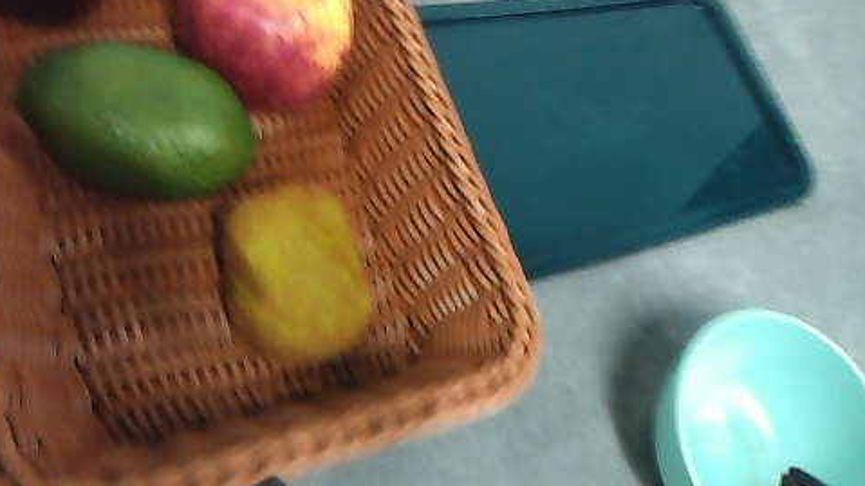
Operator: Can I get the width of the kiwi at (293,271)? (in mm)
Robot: The kiwi at (293,271): about 53 mm.
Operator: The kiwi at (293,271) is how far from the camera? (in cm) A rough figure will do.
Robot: 31 cm, roughly.
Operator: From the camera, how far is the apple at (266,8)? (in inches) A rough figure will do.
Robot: Roughly 13 in from the viewpoint.
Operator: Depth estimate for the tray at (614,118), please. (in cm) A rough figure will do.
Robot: 48 cm, roughly.
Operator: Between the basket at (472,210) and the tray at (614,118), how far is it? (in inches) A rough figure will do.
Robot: Somewhere around 7 in.
